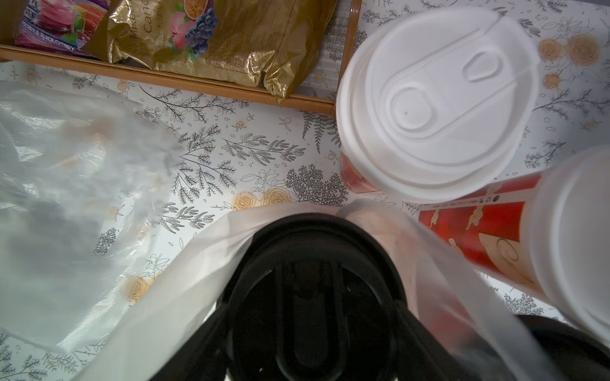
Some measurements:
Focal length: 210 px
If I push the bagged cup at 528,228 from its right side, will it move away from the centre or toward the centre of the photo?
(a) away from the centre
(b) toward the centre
(b) toward the centre
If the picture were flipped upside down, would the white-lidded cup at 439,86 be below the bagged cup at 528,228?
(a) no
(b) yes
(b) yes
